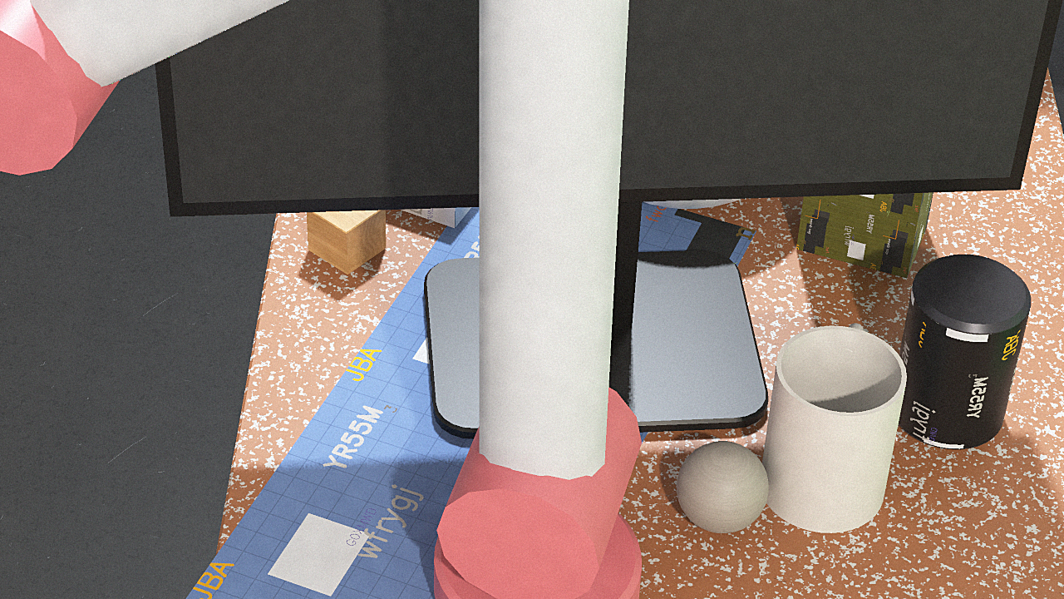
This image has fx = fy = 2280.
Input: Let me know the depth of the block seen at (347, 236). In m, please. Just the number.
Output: 1.56
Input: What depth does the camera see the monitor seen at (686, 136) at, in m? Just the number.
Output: 1.42
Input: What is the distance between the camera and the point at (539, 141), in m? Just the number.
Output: 1.10
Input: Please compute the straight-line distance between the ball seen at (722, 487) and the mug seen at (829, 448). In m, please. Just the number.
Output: 0.07
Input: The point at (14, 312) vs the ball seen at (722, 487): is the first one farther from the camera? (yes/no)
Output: yes
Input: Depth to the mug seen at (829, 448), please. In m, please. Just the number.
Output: 1.37
